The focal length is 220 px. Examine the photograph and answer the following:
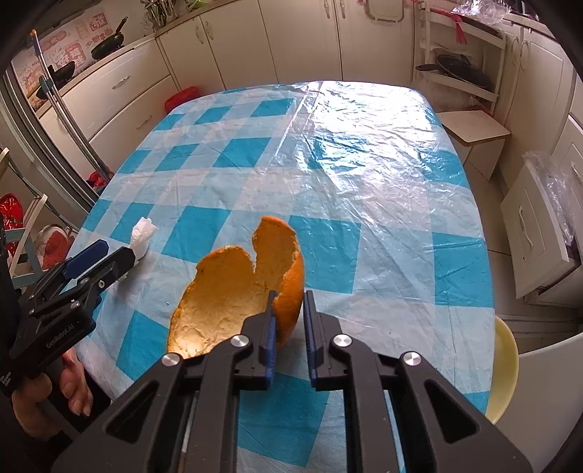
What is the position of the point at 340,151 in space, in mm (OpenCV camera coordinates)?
(48, -90, 202)

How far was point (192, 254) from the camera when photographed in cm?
16.8

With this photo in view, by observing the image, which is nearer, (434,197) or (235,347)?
(235,347)

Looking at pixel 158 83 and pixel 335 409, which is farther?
pixel 158 83

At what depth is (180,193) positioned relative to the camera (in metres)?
0.214

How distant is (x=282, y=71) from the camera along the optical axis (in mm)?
951

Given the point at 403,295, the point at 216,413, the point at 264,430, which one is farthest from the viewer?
the point at 403,295

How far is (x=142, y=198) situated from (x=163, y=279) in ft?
0.448

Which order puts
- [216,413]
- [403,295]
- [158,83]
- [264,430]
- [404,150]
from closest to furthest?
[216,413]
[264,430]
[403,295]
[404,150]
[158,83]

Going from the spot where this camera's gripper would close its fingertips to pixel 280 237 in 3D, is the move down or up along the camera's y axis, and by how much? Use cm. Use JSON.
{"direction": "up", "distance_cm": 4.0}

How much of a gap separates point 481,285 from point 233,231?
190 millimetres

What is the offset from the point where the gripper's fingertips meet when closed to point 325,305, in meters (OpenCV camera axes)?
(0.019, 0.000, 0.000)

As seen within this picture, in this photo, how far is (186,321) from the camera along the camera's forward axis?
0.111 m

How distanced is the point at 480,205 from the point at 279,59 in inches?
45.61

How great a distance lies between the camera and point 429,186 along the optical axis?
16.2 centimetres

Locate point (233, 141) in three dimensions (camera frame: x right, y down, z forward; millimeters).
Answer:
(-72, -125, 248)

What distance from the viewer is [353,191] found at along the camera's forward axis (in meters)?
0.173

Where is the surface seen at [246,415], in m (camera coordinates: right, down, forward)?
(-0.026, 0.099, 0.099)

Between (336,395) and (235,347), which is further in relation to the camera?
(336,395)

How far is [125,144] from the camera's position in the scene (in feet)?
2.985

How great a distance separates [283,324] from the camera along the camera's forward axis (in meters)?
0.101

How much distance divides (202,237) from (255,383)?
13.9 centimetres

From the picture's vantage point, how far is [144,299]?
0.501 feet

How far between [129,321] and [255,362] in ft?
0.479

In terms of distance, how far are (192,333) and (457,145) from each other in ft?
2.385

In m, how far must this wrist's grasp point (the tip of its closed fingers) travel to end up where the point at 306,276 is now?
0.022

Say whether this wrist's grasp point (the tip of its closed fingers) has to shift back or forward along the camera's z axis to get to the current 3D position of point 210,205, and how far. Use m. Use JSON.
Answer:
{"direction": "forward", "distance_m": 0.065}
